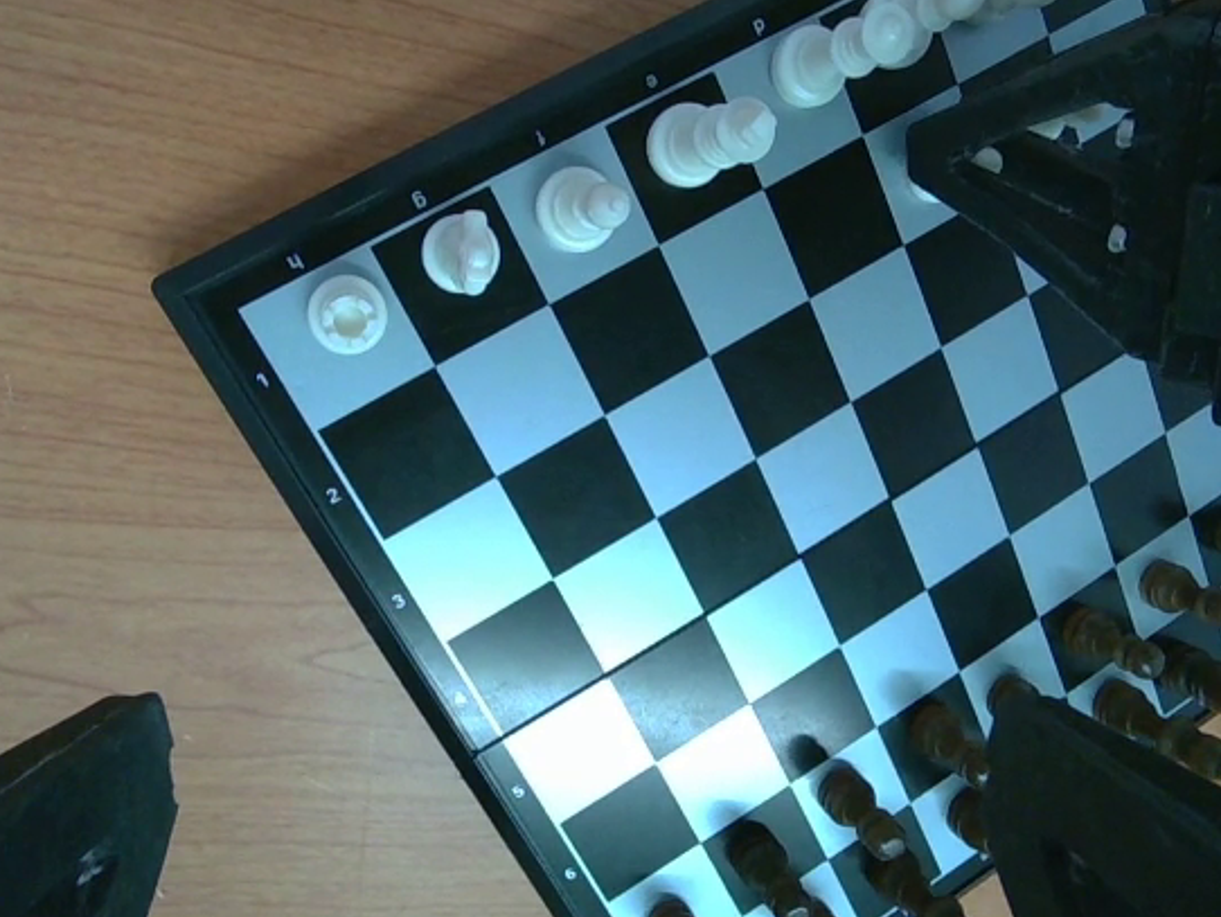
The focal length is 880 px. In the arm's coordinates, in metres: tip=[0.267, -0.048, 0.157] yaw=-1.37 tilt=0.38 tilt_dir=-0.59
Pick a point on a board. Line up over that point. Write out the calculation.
Board: at (758, 474)
Going straight down, the gripper lands at: (435, 489)
Offset right in the picture ≈ 0.087 m
Offset up in the picture ≈ 0.000 m
Picture right, in the arm's axes = (cos(yaw), sin(yaw)) = (cos(-1.37), sin(-1.37)) = (0.199, -0.980)
Picture up, in the arm's axes = (-sin(yaw), cos(yaw)) = (0.980, 0.199)
Move = offset right · picture right + offset up · picture up = 0.087 · (0.199, -0.980) + 0.000 · (0.980, 0.199) = (0.017, -0.085) m
Target = tip + move = (0.267, -0.048) + (0.017, -0.085) = (0.284, -0.133) m
Length of the move = √(0.017² + (-0.085)²) = 0.087 m
Lined up before moving (within 0.02 m)? 0.087 ≥ 0.02, so no
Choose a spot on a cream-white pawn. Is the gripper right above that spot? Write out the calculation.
Cream-white pawn: at (584, 208)
Going straight down, the gripper lands at: (435, 489)
Offset right in the picture ≈ 0.031 m
Offset up in the picture ≈ 0.066 m
Picture right, in the arm's axes = (cos(yaw), sin(yaw)) = (cos(-1.37), sin(-1.37)) = (0.199, -0.980)
Picture up, in the arm's axes = (-sin(yaw), cos(yaw)) = (0.980, 0.199)
Move = offset right · picture right + offset up · picture up = 0.031 · (0.199, -0.980) + 0.066 · (0.980, 0.199) = (0.071, -0.017) m
Target = tip + move = (0.267, -0.048) + (0.071, -0.017) = (0.338, -0.065) m
Length of the move = √(0.071² + (-0.017)²) = 0.073 m
Lined up (within 0.02 m)? 0.073 ≥ 0.02, so no
